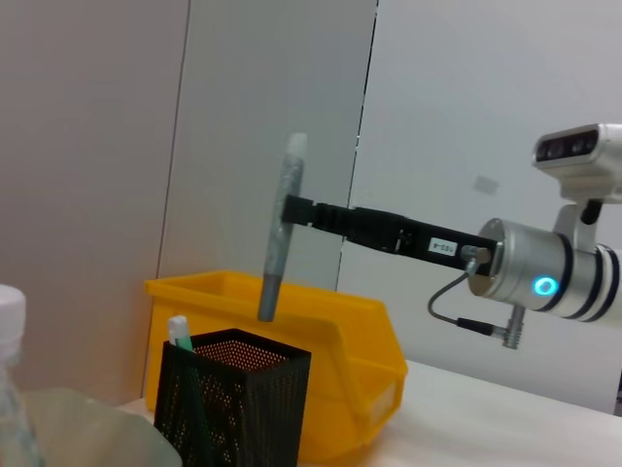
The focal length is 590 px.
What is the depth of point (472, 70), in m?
0.843
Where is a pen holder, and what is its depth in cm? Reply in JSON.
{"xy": [234, 399], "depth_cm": 35.2}
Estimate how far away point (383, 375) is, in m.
0.566
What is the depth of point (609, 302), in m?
0.405
